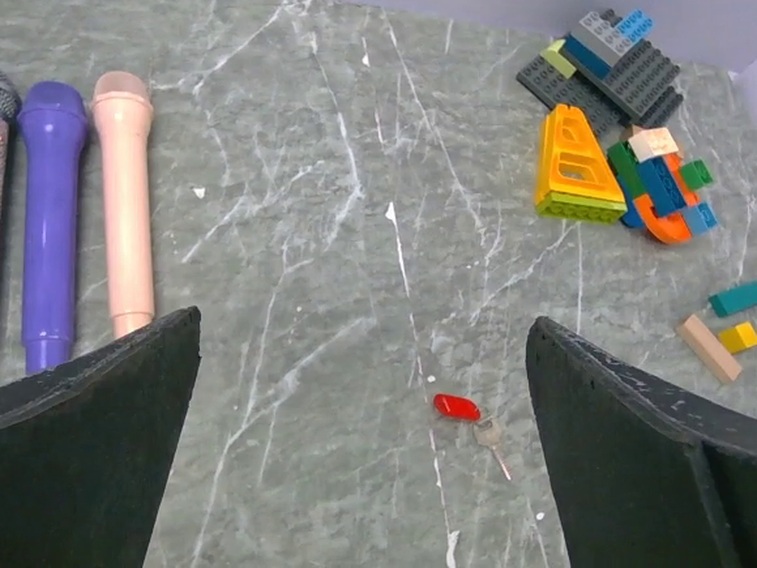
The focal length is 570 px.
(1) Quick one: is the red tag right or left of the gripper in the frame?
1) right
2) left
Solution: 1) right
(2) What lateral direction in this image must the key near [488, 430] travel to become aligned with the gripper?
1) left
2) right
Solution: 1) left
